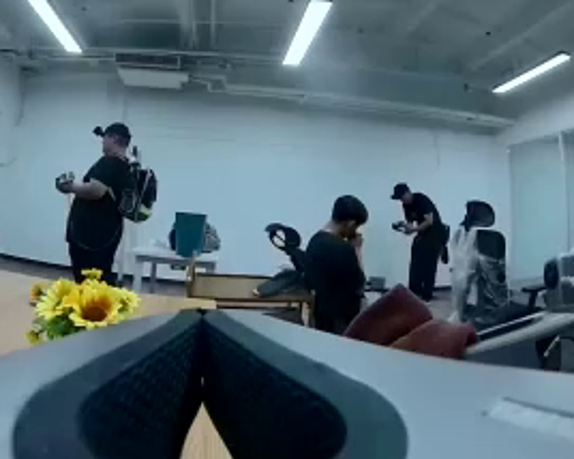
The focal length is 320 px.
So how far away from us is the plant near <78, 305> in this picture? Somewhere near 0.42 meters.
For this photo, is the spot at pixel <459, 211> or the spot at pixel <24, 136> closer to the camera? The spot at pixel <24, 136> sits closer.
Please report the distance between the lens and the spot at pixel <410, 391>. It's roughly 0.08 meters from the lens.
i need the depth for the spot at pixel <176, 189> Close to 4.41 meters.
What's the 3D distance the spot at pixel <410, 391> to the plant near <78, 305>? That's roughly 0.48 meters.
